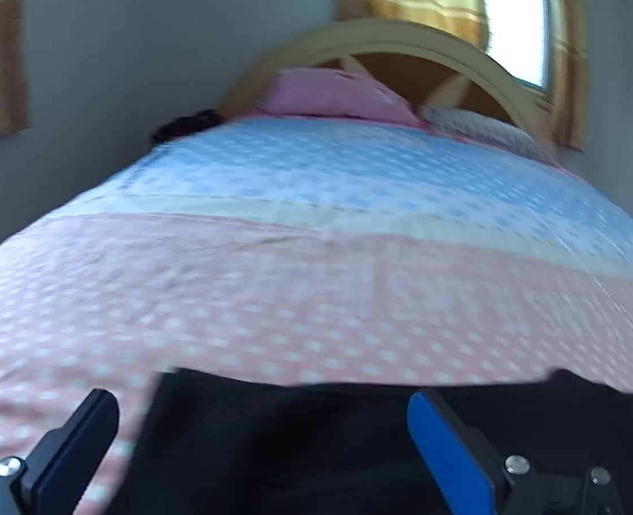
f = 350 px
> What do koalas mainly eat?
Eucalyptus leaves
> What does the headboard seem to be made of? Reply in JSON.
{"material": "wood"}
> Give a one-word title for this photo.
Bedroom
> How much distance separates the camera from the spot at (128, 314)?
226 mm
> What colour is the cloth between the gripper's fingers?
The cloth is black.
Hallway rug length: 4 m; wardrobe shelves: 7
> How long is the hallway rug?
The hallway rug is 4 m long.
